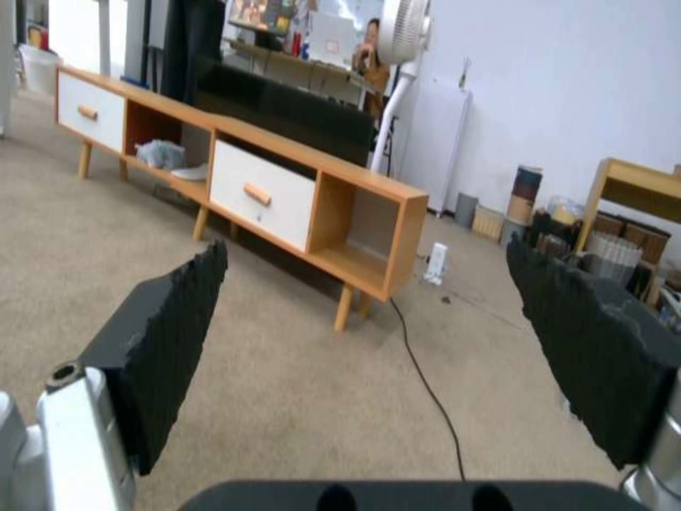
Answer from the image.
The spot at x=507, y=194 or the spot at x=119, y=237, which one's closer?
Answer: spot at x=119, y=237
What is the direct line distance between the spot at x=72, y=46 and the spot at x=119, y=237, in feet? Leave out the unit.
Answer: 11
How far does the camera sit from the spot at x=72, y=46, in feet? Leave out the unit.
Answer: 11
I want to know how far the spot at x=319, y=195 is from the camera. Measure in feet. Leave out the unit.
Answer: 4
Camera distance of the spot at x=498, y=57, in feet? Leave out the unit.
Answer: 12
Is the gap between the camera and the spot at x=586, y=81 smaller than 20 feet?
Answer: Yes.
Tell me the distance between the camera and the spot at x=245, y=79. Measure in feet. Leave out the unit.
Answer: 5
